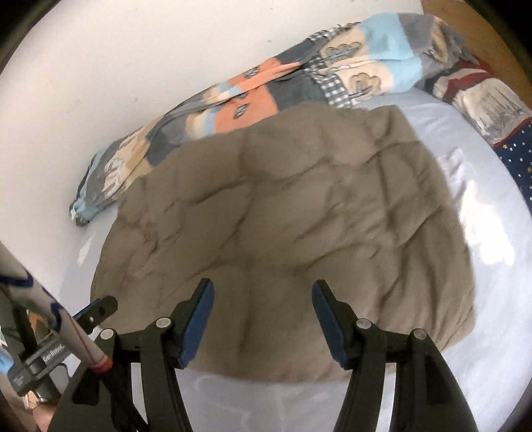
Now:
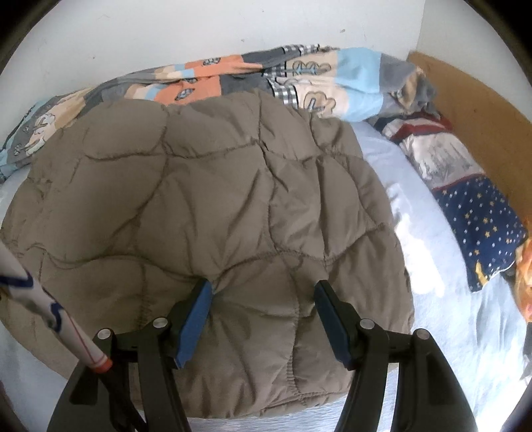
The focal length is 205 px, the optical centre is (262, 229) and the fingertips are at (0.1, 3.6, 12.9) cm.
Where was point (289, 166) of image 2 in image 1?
[354, 172]
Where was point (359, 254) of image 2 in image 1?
[423, 239]
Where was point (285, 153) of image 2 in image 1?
[349, 161]
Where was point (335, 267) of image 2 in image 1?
[405, 253]
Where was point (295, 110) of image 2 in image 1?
[347, 111]
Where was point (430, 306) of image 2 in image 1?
[499, 277]
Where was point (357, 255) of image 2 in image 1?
[421, 240]
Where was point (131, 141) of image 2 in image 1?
[218, 177]
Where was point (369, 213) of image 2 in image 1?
[429, 198]
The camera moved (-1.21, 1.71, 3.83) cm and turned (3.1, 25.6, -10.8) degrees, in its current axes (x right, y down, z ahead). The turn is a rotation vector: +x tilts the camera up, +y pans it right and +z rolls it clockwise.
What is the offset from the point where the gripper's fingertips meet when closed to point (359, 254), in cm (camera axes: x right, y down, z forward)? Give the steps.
Same point in image 1: (423, 239)
Lens distortion: too large to triangulate
Depth by eye ≈ 14.2 cm
Right of the camera ≈ 7.3 cm
Down from the camera ≈ 1.9 cm
From the fingertips = (right, down, depth) - fingertips = (7.3, 1.9, 14.2) - (0.1, 3.6, 12.9) = (7.2, -1.7, 1.3) cm
Is that point where the fingertips would close? no
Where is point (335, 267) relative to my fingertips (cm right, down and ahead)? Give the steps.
Same point in image 1: (405, 253)
Lens distortion: too large to triangulate
Depth by eye ≈ 14.0 cm
Right of the camera ≈ 5.3 cm
Down from the camera ≈ 2.7 cm
From the fingertips = (right, down, depth) - fingertips = (5.3, 2.7, 14.0) - (0.1, 3.6, 12.9) = (5.2, -0.9, 1.1) cm
Is that point where the fingertips would close? no
